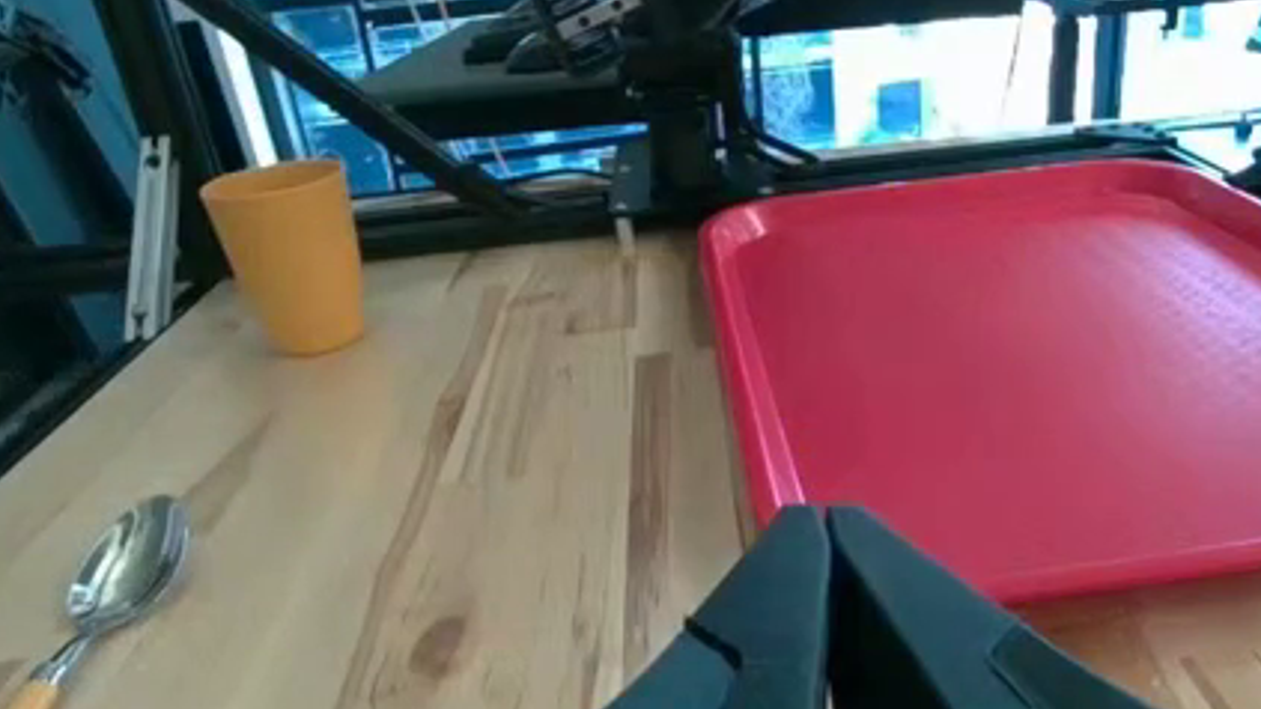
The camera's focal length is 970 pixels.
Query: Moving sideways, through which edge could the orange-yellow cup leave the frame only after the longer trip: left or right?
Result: right
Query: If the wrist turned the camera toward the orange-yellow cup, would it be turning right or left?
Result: left
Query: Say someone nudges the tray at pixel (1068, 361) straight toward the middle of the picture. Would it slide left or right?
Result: left
